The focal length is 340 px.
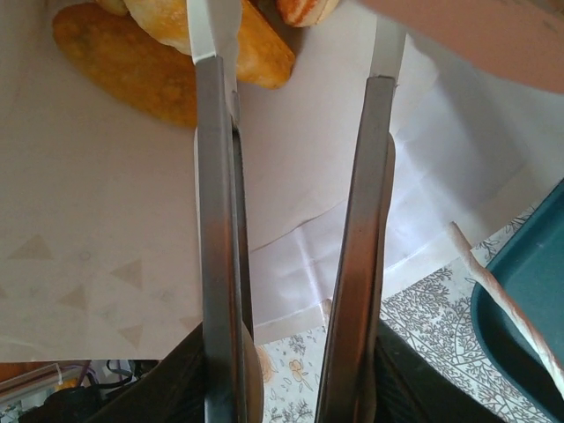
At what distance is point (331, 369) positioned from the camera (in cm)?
7.2

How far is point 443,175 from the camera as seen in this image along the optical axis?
16.2 centimetres

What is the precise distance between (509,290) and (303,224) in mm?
115

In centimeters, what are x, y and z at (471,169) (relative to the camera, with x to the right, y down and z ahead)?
(8.6, -2.1, 15.5)

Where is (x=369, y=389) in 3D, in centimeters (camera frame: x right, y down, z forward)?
(1.8, 3.7, 7.1)

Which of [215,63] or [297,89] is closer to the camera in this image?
[215,63]

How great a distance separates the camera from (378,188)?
79 mm

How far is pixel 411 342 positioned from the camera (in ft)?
0.637

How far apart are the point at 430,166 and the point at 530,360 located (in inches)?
3.79

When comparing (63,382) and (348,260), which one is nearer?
(348,260)

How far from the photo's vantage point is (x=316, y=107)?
0.196 metres

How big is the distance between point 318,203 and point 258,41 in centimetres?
9.5

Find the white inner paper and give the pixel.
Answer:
[106, 221]

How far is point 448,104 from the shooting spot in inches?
6.17

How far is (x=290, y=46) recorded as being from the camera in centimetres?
19.6

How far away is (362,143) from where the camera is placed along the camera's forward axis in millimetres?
83

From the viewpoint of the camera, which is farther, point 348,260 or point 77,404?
point 77,404

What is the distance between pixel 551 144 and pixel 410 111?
5.9cm
